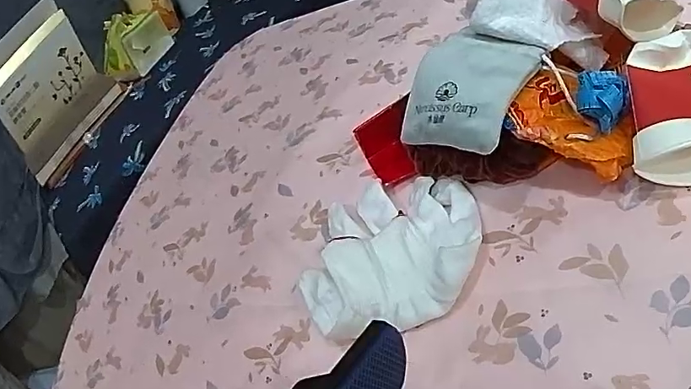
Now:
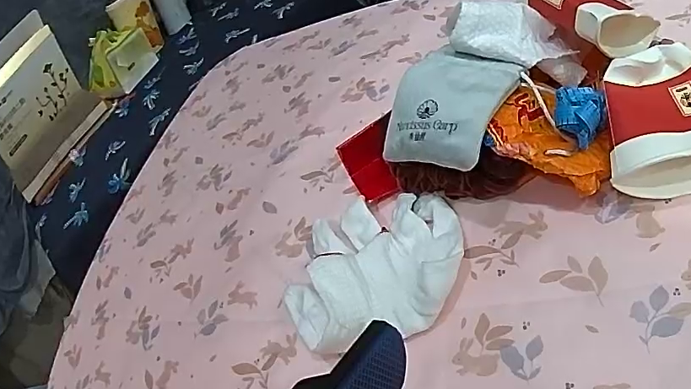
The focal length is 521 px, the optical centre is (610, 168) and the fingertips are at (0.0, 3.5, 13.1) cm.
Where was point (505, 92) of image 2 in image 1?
[526, 75]
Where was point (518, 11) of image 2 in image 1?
out of view
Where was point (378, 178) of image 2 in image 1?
[395, 161]
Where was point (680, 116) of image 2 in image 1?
out of view
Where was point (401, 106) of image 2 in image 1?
[419, 89]
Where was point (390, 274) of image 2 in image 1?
[406, 260]
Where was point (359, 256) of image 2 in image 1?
[375, 241]
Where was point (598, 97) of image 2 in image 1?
[621, 81]
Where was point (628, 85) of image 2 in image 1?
[652, 70]
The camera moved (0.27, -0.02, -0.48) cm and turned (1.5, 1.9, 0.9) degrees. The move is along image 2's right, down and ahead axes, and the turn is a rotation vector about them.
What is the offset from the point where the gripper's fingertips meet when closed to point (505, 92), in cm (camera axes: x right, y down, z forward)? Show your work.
Match in image 1: (526, 75)
Lens distortion: small
Corrected for the turn = (526, 75) rotated by (-1.5, -1.9, -0.9) degrees = (507, 90)
Shift in x = 507 - 505 = 2 px, too small to triangulate
Estimated depth ≈ 28.5 cm
Right of the camera ≈ -5.8 cm
Down from the camera ≈ -4.3 cm
Offset = (right, down, depth) - fingertips = (-5.8, -4.3, 28.5) - (0.0, 3.5, 13.1) = (-5.8, -7.8, 15.4) cm
Is that point where the fingertips would close? no
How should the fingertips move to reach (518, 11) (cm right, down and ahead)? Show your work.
Match in image 1: out of view, so can't triangulate
Estimated depth ≈ 31.7 cm
Right of the camera ≈ -5.8 cm
Down from the camera ≈ -10.0 cm
Offset = (right, down, depth) - fingertips = (-5.8, -10.0, 31.7) - (0.0, 3.5, 13.1) = (-5.8, -13.5, 18.6) cm
Is that point where the fingertips would close? no
